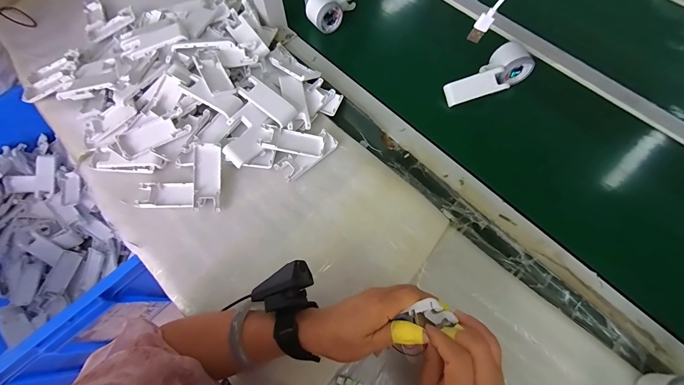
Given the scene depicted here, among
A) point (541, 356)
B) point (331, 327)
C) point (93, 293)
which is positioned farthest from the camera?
point (93, 293)

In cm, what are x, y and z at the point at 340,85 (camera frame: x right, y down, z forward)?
(-0.3, -19.3, 53.7)

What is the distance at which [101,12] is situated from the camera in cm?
61.9

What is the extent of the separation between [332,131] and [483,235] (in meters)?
0.285

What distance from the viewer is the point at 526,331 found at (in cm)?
38.5

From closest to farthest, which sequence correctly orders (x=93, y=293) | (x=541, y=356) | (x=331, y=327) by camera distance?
1. (x=331, y=327)
2. (x=541, y=356)
3. (x=93, y=293)

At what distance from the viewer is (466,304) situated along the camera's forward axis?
405 mm

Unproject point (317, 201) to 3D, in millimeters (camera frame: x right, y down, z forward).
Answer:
(-37, 13, 454)

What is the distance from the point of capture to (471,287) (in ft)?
1.356

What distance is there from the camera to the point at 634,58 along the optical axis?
0.643 m

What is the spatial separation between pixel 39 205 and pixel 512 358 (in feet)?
3.100

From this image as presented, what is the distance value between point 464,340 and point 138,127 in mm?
525

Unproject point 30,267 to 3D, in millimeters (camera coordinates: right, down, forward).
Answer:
(-664, 161, 637)

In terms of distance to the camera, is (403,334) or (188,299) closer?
(403,334)

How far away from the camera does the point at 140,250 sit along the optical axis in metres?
0.433

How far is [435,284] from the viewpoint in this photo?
1.360ft

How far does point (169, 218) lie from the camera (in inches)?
17.61

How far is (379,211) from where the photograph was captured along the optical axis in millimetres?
445

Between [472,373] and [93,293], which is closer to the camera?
[472,373]

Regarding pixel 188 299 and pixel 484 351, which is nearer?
pixel 484 351

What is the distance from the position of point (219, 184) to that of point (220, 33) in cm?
30.2

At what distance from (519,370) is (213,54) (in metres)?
0.653

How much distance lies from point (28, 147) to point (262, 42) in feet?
1.999
